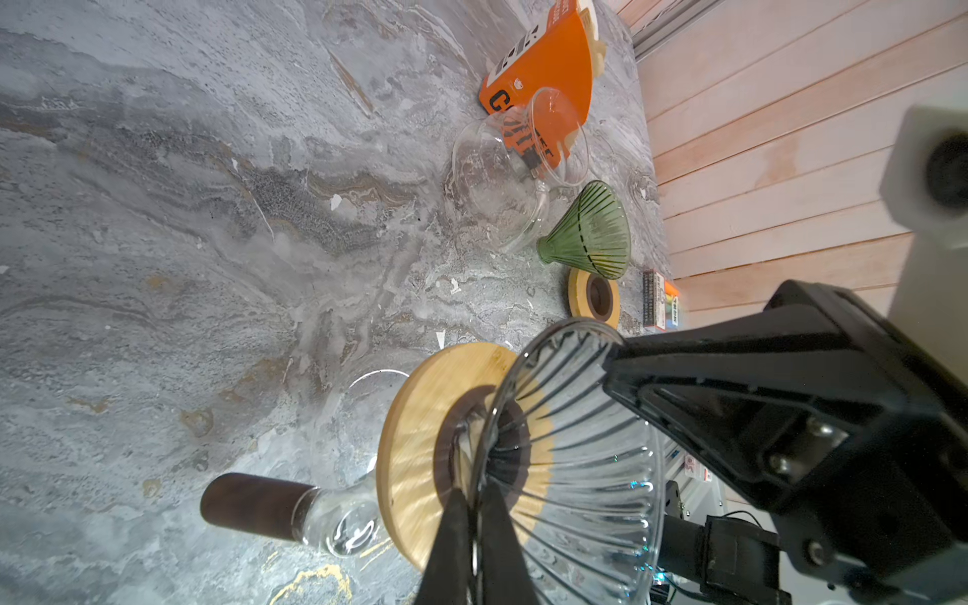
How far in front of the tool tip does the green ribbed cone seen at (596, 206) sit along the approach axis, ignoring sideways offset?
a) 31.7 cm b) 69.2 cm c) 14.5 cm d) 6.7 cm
a
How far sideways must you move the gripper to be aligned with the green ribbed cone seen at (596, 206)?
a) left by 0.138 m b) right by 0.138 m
b
